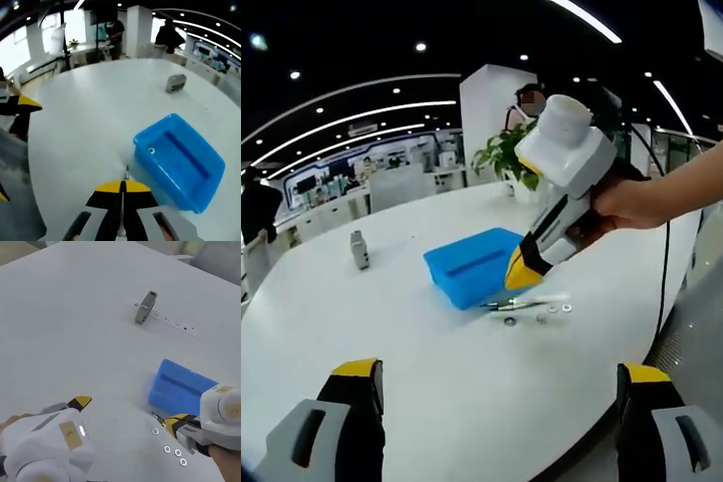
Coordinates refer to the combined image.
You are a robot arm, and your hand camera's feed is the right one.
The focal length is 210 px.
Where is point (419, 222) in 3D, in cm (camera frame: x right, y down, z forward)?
(-22.0, -6.7, 72.2)

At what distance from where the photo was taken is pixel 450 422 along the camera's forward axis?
146 millimetres

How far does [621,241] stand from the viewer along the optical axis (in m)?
0.439

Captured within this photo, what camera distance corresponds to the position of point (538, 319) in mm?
264

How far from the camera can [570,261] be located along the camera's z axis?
1.264ft

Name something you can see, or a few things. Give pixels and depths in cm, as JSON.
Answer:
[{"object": "potted plant", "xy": [505, 155], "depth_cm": 71.1}]

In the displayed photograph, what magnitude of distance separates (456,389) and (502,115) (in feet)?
11.125

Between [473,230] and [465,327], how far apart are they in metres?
0.353

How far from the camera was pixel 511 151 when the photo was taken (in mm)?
694

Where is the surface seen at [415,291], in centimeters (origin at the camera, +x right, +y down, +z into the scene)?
(-11.9, 8.7, 35.4)

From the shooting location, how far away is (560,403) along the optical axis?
150mm

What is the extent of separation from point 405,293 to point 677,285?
500 millimetres

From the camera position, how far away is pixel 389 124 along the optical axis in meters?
4.420

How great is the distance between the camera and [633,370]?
2.70 inches

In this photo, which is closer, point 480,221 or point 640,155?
point 480,221

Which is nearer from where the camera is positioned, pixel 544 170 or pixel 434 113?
pixel 544 170

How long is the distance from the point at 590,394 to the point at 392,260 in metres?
0.473
